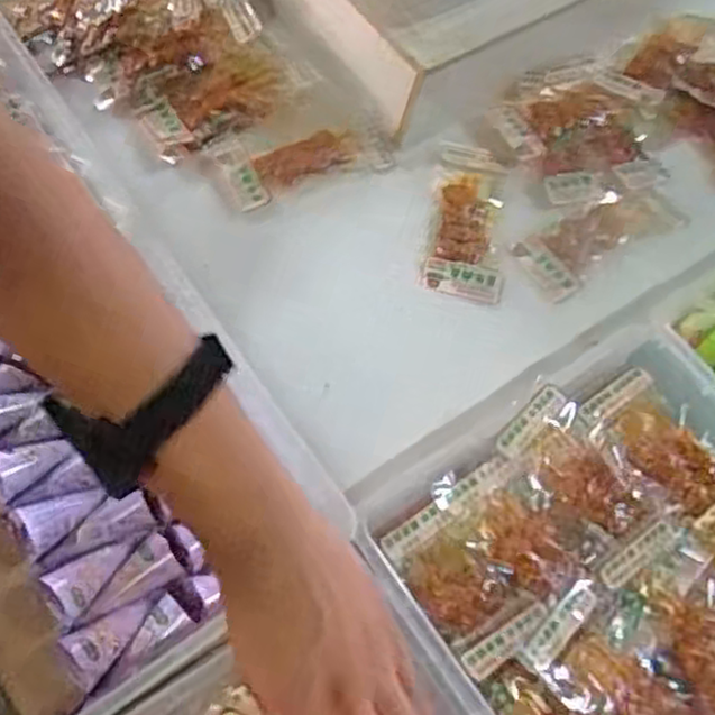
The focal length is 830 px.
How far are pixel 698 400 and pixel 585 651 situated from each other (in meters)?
0.21

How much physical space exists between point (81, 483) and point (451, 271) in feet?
1.18

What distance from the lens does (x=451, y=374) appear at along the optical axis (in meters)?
0.68

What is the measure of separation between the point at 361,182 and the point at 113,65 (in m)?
0.27

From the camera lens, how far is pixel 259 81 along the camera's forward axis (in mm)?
768

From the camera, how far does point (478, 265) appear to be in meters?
0.74

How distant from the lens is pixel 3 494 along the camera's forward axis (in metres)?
0.57

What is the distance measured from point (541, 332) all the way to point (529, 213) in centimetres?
13.1

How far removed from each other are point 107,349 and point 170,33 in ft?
1.73

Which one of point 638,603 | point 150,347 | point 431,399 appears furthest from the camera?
point 431,399

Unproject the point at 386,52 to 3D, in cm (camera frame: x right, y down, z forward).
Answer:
(2.3, -27.4, 73.5)

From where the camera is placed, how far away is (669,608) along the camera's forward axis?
1.977ft

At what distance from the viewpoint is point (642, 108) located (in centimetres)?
84.1

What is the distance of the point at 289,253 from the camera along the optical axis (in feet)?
2.35

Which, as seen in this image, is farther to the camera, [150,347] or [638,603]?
[638,603]

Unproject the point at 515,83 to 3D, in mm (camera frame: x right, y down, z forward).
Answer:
(148, -268, 818)

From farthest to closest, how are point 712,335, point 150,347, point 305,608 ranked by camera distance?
point 712,335 > point 305,608 > point 150,347

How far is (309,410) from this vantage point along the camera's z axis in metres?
0.65

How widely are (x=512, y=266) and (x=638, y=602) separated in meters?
0.29

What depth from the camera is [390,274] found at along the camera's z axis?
2.369 ft

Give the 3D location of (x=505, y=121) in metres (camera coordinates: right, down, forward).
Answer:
(0.138, -0.229, 0.814)

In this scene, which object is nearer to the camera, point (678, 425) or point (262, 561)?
point (262, 561)

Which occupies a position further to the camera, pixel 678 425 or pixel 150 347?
pixel 678 425
